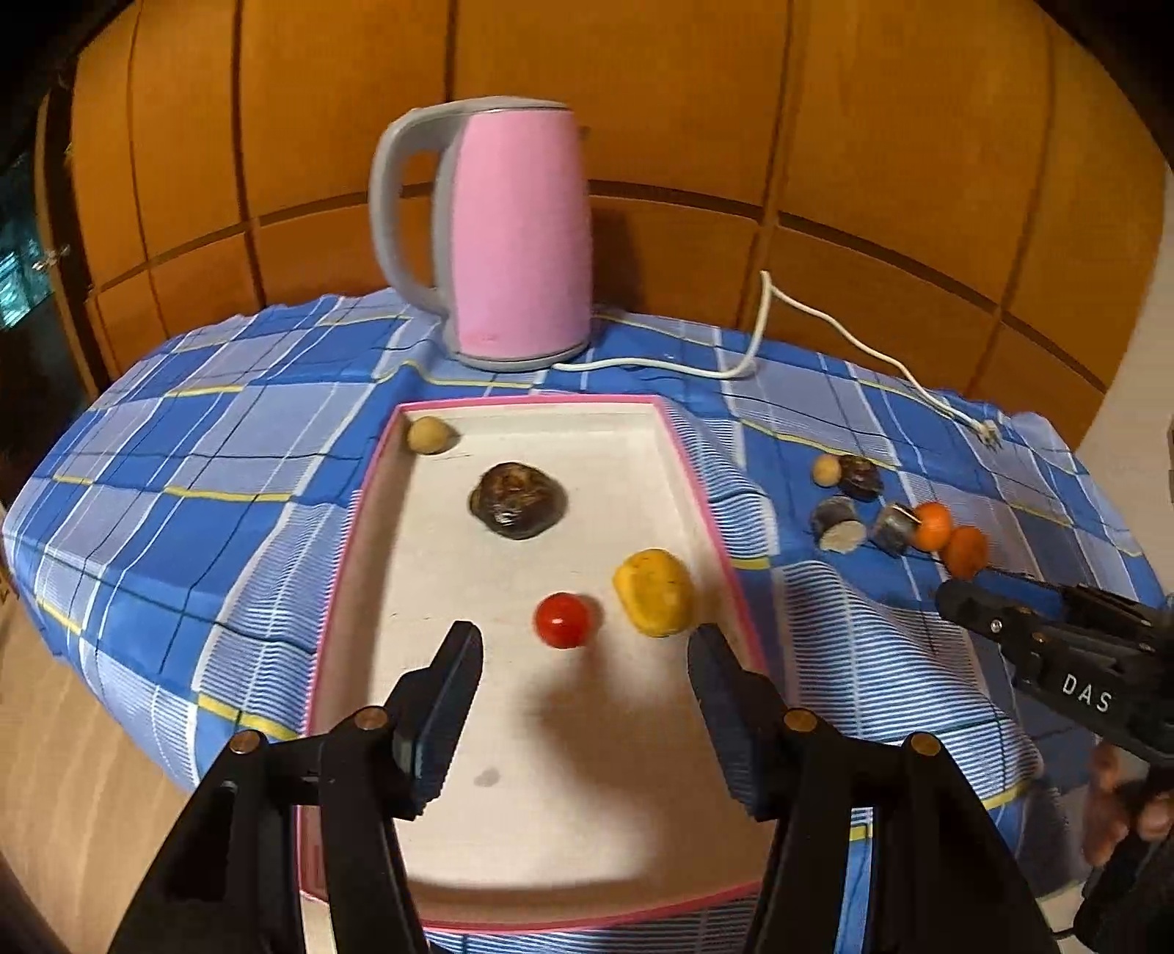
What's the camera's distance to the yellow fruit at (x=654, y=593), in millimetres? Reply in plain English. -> From where the picture was taken, the yellow fruit at (x=654, y=593) is about 209 millimetres away.
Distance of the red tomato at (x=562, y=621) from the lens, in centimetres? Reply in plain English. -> The camera is separated from the red tomato at (x=562, y=621) by 19.6 centimetres.
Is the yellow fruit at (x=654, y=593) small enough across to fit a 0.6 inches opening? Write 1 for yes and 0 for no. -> 0
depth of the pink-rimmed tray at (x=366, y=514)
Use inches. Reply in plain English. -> Relative to the camera, the pink-rimmed tray at (x=366, y=514) sits at a depth of 9.2 inches.
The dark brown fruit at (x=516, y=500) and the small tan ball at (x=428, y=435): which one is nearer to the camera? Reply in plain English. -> Of the dark brown fruit at (x=516, y=500) and the small tan ball at (x=428, y=435), the shallower in depth is the dark brown fruit.
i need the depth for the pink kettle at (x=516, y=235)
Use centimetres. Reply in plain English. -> From the viewpoint of this photo, the pink kettle at (x=516, y=235) is 30.5 centimetres away.
